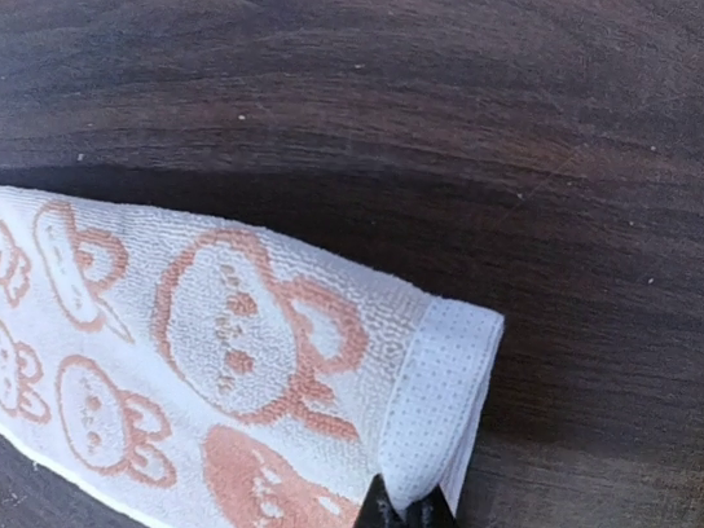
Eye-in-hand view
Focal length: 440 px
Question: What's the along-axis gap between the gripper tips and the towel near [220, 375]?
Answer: about 0.025 metres

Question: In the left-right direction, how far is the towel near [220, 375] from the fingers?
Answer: left 0.050 metres

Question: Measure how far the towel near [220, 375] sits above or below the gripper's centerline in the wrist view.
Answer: up 0.013 metres

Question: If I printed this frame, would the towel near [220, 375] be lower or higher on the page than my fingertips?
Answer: higher

